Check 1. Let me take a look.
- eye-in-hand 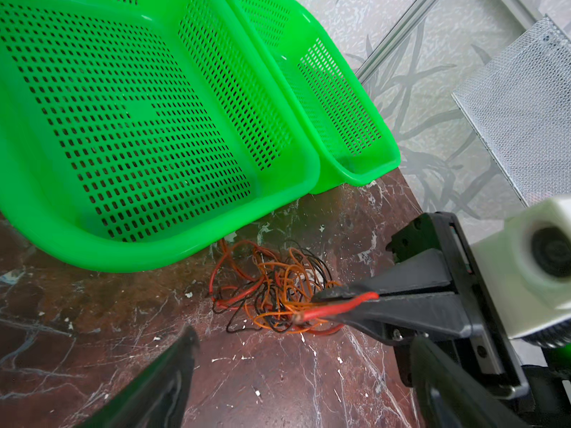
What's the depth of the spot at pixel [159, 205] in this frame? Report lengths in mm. 264 mm from the camera.
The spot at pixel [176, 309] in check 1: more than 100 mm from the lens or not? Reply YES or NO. YES
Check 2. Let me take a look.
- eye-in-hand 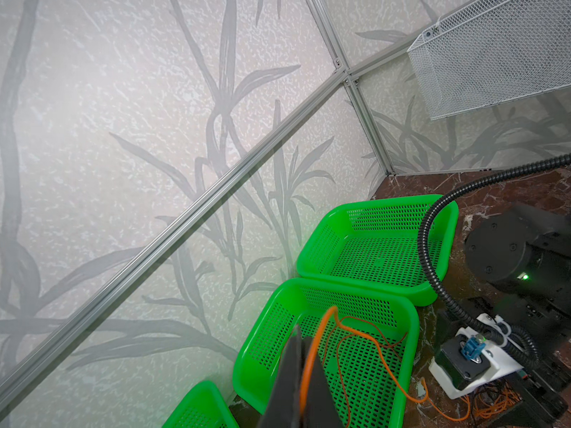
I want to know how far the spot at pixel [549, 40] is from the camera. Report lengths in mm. 391 mm from the camera.
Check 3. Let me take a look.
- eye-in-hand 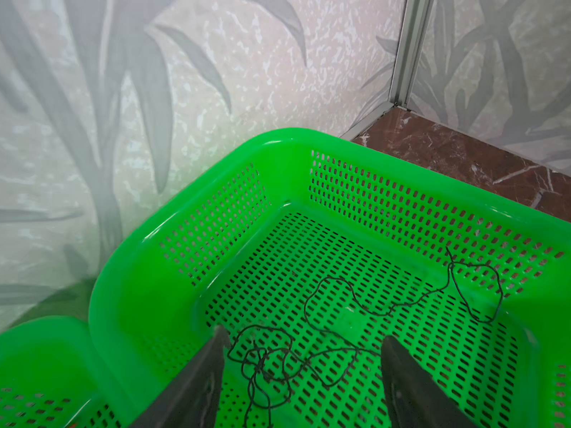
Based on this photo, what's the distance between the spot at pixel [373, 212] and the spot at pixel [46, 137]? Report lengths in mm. 300 mm or so.
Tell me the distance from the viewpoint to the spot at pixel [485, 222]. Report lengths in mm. It's 201 mm away.
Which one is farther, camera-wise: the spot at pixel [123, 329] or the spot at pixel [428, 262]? The spot at pixel [428, 262] is further.
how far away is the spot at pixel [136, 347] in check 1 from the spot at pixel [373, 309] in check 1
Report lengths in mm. About 199 mm apart.
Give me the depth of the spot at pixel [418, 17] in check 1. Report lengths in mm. 630 mm or so.
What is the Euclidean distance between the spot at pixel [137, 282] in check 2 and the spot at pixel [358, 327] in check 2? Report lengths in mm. About 488 mm.
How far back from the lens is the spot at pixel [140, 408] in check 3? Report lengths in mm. Estimated at 143 mm.
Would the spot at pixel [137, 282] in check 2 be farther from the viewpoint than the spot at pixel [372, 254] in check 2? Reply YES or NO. NO
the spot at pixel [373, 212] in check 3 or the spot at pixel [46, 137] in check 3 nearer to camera The spot at pixel [46, 137] in check 3 is closest.
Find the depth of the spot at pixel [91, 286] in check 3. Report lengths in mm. It's about 280 mm away.
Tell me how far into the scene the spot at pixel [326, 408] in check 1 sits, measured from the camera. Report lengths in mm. Roughly 271 mm.
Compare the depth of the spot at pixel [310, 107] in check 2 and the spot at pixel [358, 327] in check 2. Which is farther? The spot at pixel [310, 107] in check 2 is further.
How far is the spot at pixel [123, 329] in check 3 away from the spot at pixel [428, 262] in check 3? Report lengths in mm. I get 285 mm.
